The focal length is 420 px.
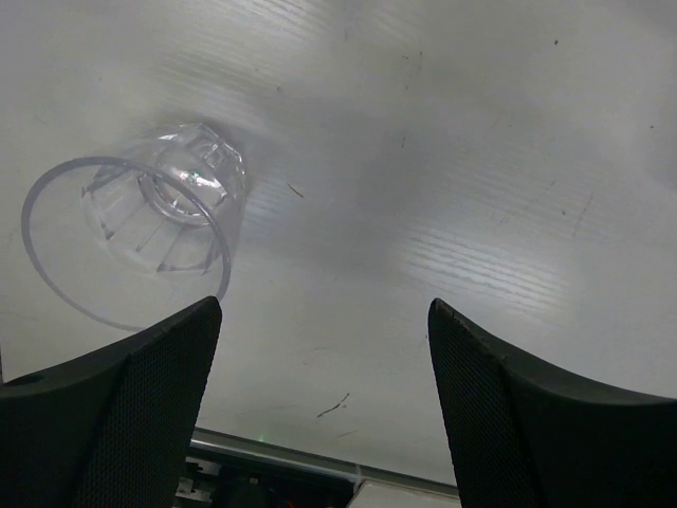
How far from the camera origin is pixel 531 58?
0.687 feet

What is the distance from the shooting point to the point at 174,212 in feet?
0.842

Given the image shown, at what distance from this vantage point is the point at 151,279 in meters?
0.285

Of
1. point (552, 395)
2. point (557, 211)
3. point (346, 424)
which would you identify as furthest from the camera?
point (346, 424)

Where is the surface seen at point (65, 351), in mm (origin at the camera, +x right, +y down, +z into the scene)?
(-214, 74, 322)

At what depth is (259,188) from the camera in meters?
0.249

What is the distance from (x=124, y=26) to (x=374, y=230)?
0.172 metres

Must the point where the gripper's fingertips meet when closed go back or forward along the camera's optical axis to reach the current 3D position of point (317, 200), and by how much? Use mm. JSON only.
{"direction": "forward", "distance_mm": 103}

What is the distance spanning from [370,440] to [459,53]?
0.318m

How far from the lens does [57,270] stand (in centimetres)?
28.2

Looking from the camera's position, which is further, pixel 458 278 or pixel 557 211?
pixel 458 278

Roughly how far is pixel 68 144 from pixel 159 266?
3.52 inches

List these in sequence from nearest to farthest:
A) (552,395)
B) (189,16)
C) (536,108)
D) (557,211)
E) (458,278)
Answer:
(552,395) < (189,16) < (536,108) < (557,211) < (458,278)

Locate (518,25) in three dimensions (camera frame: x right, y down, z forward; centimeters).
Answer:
(8.9, -11.4, 20.2)

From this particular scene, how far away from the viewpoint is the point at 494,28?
0.663 ft

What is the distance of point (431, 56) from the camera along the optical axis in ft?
0.687

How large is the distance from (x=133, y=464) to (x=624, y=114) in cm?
27.1

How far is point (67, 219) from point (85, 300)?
65mm

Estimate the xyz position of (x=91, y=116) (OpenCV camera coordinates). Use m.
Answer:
(-0.136, -0.078, 0.226)

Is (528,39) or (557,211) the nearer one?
(528,39)

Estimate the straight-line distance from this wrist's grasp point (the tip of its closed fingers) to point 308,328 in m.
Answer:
0.161

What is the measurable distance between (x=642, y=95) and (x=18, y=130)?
0.342 m

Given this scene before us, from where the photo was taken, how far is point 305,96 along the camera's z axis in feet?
0.723

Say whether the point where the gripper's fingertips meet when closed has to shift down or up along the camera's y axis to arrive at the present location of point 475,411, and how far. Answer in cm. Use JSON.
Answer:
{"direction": "down", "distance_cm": 1.8}

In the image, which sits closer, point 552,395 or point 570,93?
point 552,395

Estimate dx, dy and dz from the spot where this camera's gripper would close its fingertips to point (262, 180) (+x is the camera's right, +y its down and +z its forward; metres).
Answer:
(-0.039, -0.062, 0.096)

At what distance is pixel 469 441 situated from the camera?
9.9cm
